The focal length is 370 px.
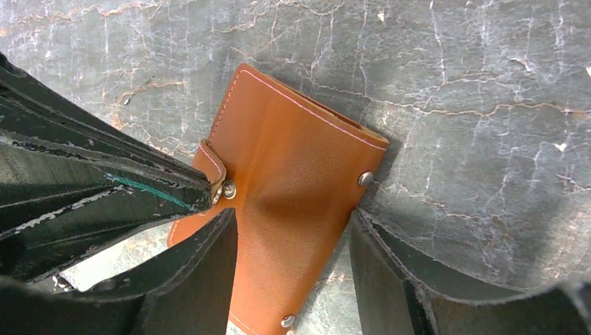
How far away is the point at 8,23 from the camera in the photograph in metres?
0.320

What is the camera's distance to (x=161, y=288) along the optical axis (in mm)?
71

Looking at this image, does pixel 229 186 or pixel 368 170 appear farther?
pixel 229 186

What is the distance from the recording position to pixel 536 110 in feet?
0.390

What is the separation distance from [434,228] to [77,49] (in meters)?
0.266

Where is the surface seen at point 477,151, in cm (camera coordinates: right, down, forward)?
(6.4, -0.6, 12.8)

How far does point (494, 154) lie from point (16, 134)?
5.74 inches

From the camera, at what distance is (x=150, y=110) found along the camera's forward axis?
22.2cm

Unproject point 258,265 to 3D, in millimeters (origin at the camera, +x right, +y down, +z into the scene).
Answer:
(-16, 43, 162)

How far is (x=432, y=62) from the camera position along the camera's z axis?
0.135 m

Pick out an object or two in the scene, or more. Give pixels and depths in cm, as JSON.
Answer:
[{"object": "snap stud", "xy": [229, 191], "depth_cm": 16.4}]

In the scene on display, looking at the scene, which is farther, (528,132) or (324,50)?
(324,50)

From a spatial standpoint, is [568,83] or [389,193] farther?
[389,193]

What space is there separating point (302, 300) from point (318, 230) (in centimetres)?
3.6

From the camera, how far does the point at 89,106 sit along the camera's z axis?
256mm

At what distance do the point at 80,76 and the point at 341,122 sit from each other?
0.706 feet

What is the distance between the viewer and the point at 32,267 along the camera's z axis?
0.126m

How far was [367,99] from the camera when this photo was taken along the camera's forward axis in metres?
0.149
